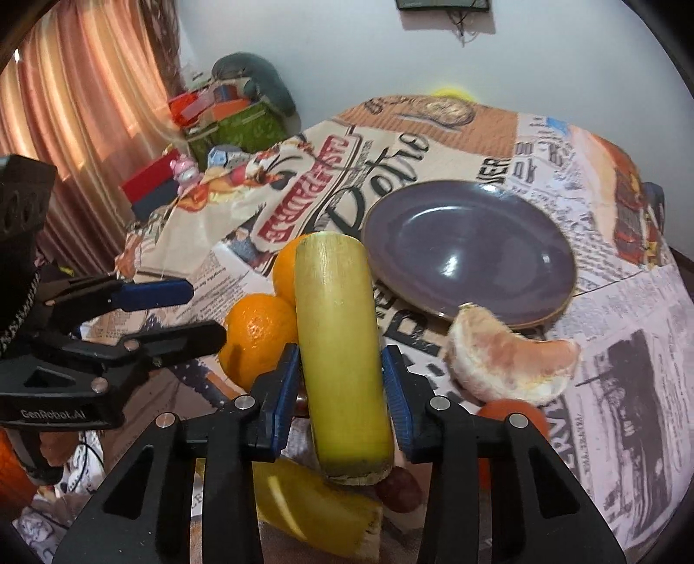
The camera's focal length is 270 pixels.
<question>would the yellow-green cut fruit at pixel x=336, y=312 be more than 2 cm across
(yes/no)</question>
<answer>Yes.</answer>
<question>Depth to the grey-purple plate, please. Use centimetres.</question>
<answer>About 21.8 cm.</answer>
